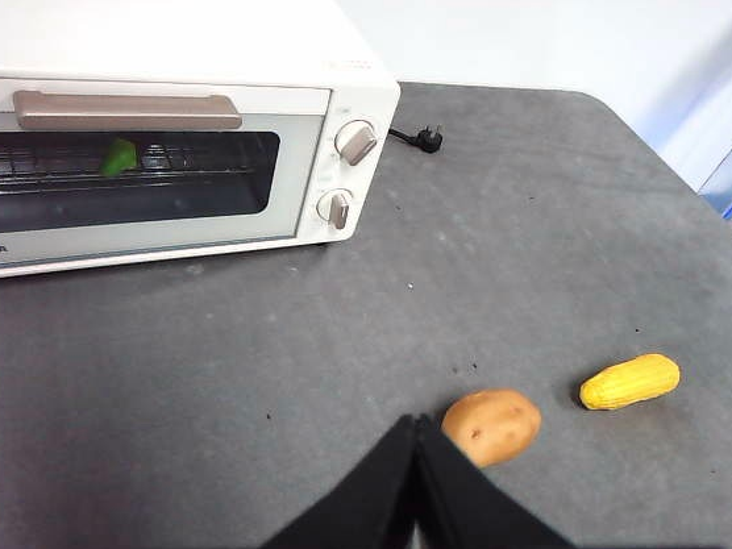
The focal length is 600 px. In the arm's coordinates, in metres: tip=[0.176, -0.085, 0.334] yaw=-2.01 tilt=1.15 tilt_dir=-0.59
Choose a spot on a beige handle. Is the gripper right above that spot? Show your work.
Beige handle: at (54, 112)
Spot straight below the gripper: below the picture
Gap right in the picture ≈ -0.184 m
Gap up in the picture ≈ 0.272 m
Picture right, in the arm's axes = (cos(yaw), sin(yaw)) = (cos(-2.01), sin(-2.01)) = (-0.425, -0.905)
Picture up, in the arm's axes = (-sin(yaw), cos(yaw)) = (0.905, -0.425)
Move = gap right × picture right + gap up × picture up = -0.184 × (-0.425, -0.905) + 0.272 × (0.905, -0.425) = (0.324, 0.051) m
New position = tip + move = (0.176, -0.085) + (0.324, 0.051) = (0.500, -0.034) m
Length of the move = √(0.324² + 0.051²) = 0.328 m
Lined up (within 0.02 m)? 0.328 ≥ 0.02, so no
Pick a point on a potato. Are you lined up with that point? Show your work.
Potato: at (493, 424)
Spot straight below the gripper: below the picture
Gap right in the picture ≈ 0.155 m
Gap up in the picture ≈ 0.212 m
Picture right, in the arm's axes = (cos(yaw), sin(yaw)) = (cos(-2.01), sin(-2.01)) = (-0.425, -0.905)
Picture up, in the arm's axes = (-sin(yaw), cos(yaw)) = (0.905, -0.425)
Move = gap right × picture right + gap up × picture up = 0.155 × (-0.425, -0.905) + 0.212 × (0.905, -0.425) = (0.126, -0.230) m
New position = tip + move = (0.176, -0.085) + (0.126, -0.230) = (0.302, -0.315) m
Length of the move = √(0.126² + (-0.230)²) = 0.262 m
Lined up (within 0.02 m)? 0.262 ≥ 0.02, so no
